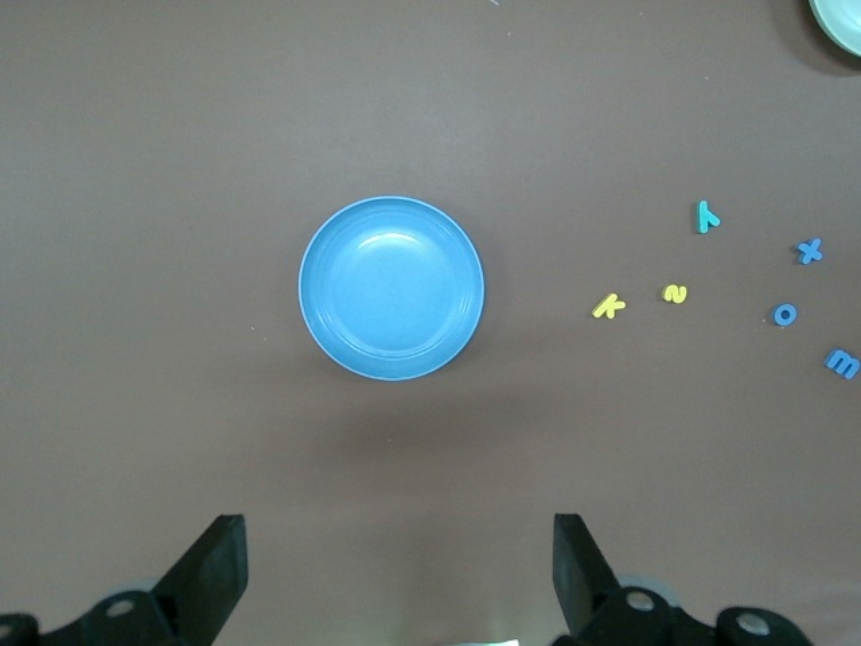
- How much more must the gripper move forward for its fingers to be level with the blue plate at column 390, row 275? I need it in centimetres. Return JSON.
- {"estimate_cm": 41.5}
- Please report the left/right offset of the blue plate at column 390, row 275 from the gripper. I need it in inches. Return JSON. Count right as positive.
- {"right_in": -1.5}
